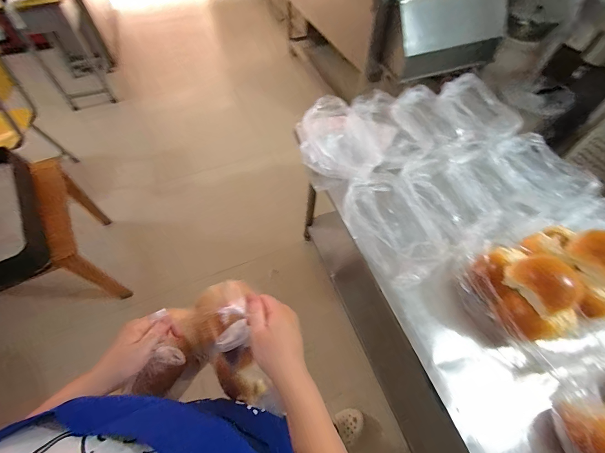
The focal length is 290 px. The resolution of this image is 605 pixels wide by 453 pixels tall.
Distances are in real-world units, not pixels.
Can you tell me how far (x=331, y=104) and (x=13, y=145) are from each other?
1.889m

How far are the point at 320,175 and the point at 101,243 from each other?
5.084ft

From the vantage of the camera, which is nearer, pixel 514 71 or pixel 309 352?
pixel 309 352

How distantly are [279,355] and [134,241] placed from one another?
1.857m

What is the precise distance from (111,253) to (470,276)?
1.963m

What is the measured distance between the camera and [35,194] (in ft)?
4.116

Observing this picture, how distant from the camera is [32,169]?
130.9 centimetres

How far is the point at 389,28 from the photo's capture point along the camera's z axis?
1.615 meters

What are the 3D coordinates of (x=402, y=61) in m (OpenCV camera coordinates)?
(0.584, -0.963, 1.670)

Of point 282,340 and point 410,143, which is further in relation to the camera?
point 410,143

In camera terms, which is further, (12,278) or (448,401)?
(12,278)

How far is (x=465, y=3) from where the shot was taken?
1461 mm

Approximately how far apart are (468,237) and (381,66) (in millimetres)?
1418

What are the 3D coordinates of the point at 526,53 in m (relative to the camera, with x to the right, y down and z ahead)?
(1.443, -1.119, 1.848)

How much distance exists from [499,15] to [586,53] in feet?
1.903

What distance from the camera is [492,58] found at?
178.8cm

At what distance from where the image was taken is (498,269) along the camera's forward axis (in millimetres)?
703

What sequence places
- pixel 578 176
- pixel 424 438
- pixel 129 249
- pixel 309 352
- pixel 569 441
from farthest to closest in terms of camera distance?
pixel 129 249 → pixel 309 352 → pixel 424 438 → pixel 578 176 → pixel 569 441

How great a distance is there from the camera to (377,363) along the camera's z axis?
1.343m

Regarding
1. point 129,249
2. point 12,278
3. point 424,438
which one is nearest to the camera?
point 12,278

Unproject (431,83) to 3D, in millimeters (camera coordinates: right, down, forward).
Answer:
(867, -964, 1929)

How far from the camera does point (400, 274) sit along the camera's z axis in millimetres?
746

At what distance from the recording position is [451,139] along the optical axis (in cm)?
100.6
